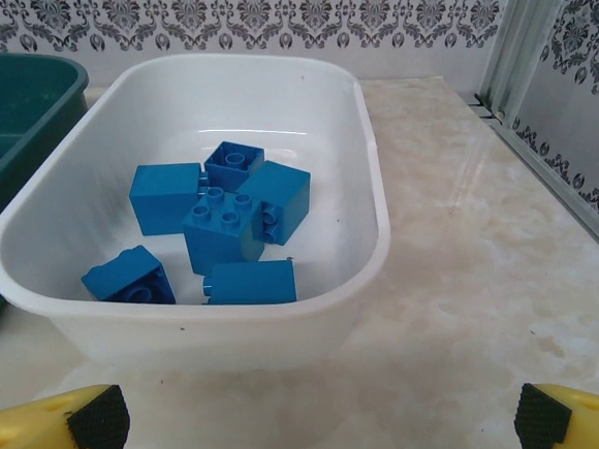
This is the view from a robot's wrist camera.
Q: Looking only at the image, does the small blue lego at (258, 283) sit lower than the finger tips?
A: no
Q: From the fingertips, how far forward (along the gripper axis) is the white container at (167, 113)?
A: 26.0 centimetres
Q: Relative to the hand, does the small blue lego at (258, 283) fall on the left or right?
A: left
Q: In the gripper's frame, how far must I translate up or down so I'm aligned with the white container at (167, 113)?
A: up: 3.3 centimetres
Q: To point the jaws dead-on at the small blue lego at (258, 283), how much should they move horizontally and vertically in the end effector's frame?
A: left: 3.0 centimetres; down: 2.3 centimetres
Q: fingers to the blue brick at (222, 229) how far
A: 13.1 centimetres
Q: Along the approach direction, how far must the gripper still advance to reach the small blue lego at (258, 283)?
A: 9.5 centimetres
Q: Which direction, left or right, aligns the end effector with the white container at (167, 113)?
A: left
